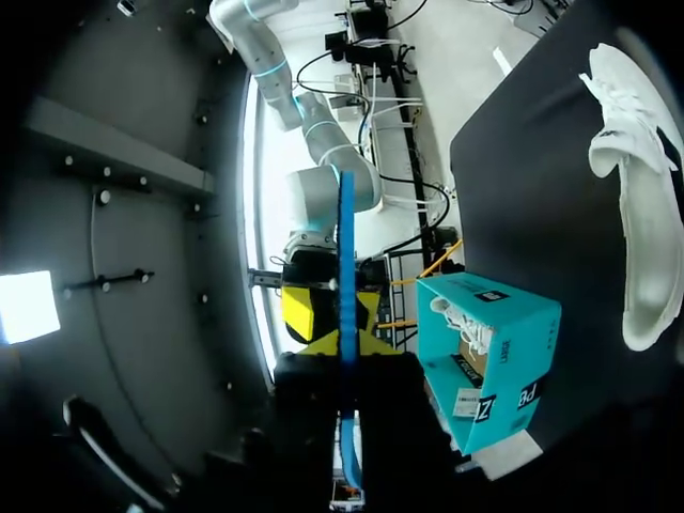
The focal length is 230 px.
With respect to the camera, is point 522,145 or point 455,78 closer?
point 522,145

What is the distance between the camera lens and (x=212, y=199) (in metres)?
2.99

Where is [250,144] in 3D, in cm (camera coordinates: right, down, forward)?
(-145.6, -160.4, 290.2)

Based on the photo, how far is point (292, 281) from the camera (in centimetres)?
21.6

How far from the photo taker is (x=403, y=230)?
122.01 inches

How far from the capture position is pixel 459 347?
2.048 feet

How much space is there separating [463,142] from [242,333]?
3.65 meters

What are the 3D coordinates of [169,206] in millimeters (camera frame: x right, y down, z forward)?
(-2381, -594, 2277)

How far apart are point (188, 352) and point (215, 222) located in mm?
1966

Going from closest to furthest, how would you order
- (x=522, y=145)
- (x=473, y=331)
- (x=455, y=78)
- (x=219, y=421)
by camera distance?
(x=522, y=145)
(x=473, y=331)
(x=455, y=78)
(x=219, y=421)

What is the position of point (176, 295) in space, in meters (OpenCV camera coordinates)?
(-2.247, 0.586, 2.303)

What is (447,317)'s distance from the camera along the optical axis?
48.7 cm

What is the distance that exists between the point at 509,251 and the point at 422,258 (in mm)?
2767

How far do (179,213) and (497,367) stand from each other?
348.2 centimetres

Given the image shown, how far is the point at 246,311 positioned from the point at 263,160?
2.35 m

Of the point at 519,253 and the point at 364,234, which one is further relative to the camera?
the point at 364,234

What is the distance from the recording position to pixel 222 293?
307.0 cm

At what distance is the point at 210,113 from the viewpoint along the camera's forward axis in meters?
2.89

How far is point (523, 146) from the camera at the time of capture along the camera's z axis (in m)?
0.28

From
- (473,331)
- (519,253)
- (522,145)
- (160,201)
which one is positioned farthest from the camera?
(160,201)

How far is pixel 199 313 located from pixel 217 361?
0.85 m

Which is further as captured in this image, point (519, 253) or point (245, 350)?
point (245, 350)

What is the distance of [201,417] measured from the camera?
2016 millimetres
